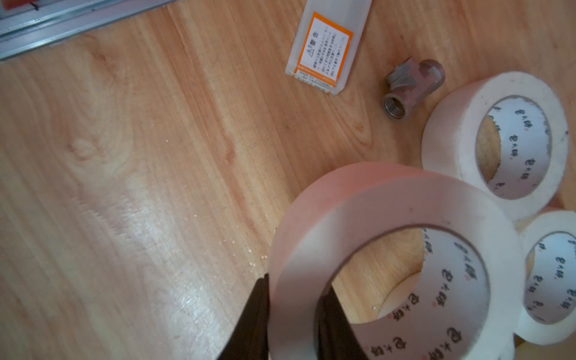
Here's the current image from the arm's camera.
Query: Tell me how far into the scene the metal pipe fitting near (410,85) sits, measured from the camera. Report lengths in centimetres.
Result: 16.3 centimetres
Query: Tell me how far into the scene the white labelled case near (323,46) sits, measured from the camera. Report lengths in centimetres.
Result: 15.3 centimetres
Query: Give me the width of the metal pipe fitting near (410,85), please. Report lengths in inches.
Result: 1.3 inches
